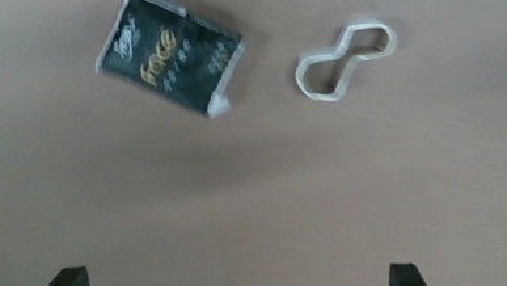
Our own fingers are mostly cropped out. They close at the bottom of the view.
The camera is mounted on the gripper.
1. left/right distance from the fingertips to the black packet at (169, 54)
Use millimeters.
left: 52 millimeters
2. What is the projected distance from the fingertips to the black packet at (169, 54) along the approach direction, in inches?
approximately 6.2 inches
